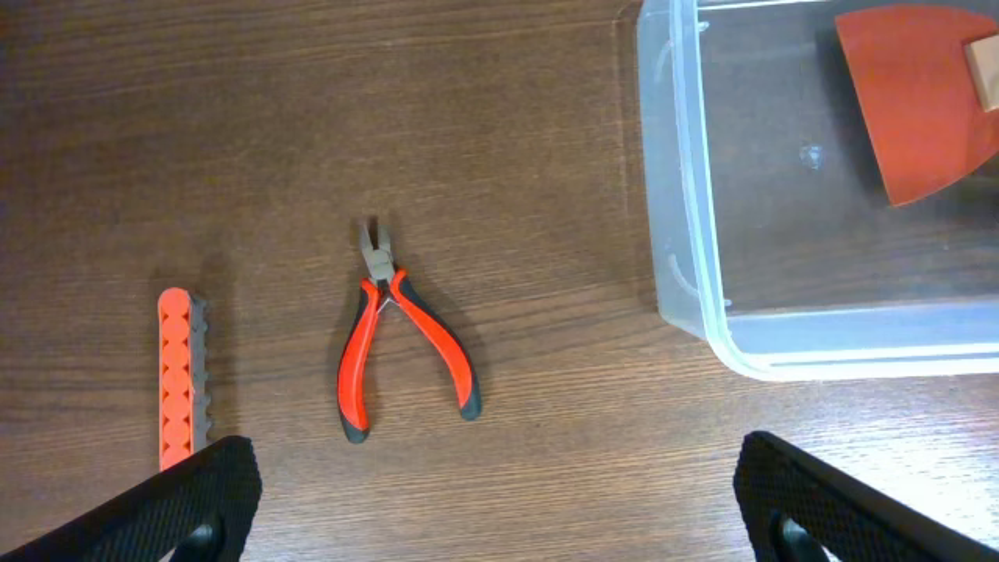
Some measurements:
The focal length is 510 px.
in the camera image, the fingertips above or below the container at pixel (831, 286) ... below
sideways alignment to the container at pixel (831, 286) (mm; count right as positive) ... +170
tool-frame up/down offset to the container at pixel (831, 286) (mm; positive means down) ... +44
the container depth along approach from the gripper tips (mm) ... 161
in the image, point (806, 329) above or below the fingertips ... above
